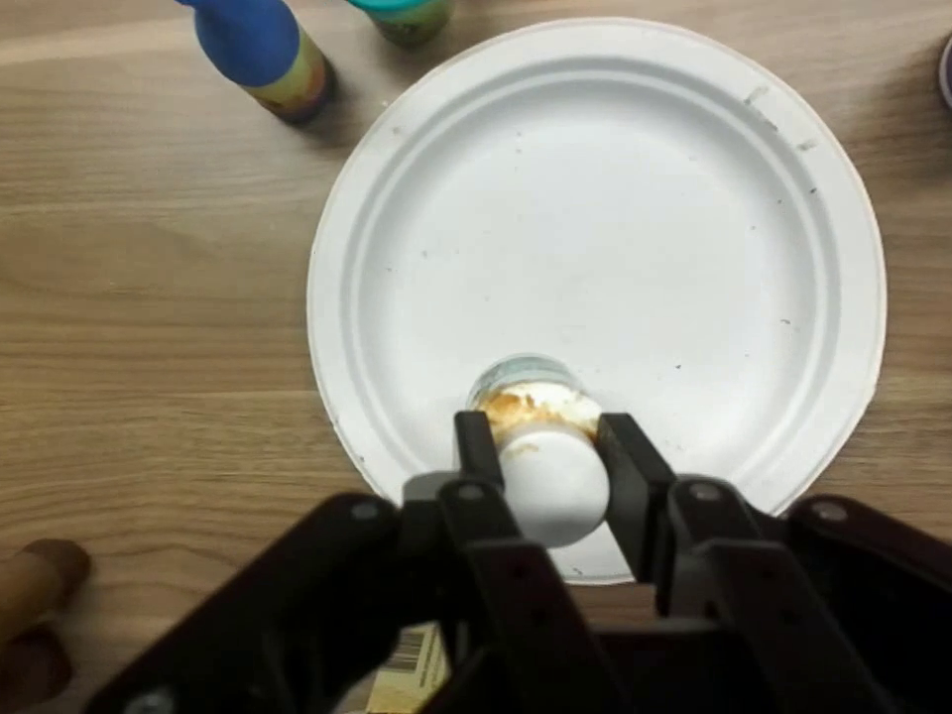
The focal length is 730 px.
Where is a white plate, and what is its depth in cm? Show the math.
Position in the image: (598, 211)
Edge pixels: (312, 255), (883, 270)
Apparent size = √((883 − 312)² + (270 − 255)²) = 571 px
Actual size ≈ 21.5 cm
Distance = focal length × actual size ÷ apparent size = 730 × 21.5 ÷ 571 = 27.5 cm
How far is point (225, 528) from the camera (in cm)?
33.2
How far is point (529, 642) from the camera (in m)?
0.084
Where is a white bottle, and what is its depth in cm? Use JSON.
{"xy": [528, 393], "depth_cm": 17.2}
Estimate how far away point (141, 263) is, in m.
0.327
